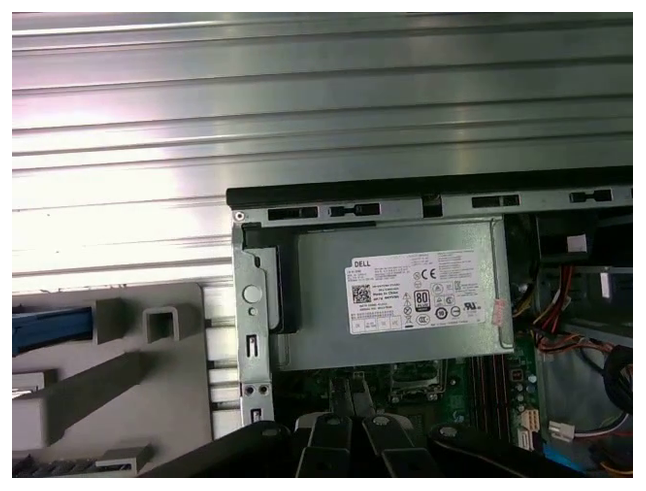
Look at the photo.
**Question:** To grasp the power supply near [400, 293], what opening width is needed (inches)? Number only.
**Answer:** 3.1

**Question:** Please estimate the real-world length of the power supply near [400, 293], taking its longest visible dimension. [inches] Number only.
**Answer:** 4.7

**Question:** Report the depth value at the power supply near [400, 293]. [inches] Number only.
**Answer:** 8.5

